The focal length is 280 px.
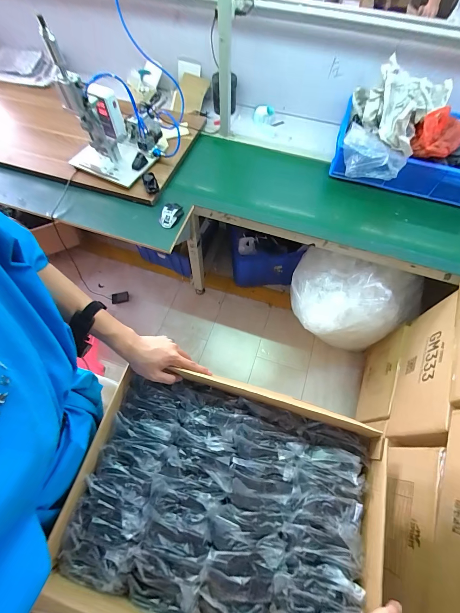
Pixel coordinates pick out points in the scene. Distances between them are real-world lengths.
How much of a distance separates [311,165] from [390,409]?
42.42 inches

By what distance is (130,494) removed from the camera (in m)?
0.487

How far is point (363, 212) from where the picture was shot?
1.209m

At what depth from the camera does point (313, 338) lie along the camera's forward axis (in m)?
1.634

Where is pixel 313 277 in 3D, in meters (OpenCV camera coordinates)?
(0.358, -0.124, 1.206)

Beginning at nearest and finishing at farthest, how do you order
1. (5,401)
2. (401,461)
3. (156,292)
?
(5,401) < (401,461) < (156,292)

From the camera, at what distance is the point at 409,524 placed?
744mm

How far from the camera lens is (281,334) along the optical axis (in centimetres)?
168.7

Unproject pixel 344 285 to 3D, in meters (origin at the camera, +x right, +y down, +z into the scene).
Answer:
(0.474, -0.088, 1.163)

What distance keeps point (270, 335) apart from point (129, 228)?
99.7 centimetres

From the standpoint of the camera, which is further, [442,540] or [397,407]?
[397,407]

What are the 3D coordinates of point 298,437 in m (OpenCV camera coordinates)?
(0.135, 0.258, 0.554)

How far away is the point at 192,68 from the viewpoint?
4.445 feet

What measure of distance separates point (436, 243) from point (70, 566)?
4.751ft

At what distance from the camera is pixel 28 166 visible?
1175 millimetres

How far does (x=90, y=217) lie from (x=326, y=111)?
124.4cm

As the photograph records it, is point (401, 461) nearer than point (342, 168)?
Yes

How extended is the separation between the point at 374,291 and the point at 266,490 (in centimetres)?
90.3

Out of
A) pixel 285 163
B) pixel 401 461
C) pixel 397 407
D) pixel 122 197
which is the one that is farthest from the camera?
pixel 285 163

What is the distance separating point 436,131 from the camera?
1.058 meters

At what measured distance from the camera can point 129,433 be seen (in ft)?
1.743

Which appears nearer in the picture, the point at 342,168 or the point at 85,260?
the point at 342,168

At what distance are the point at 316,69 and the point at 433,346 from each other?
4.105ft
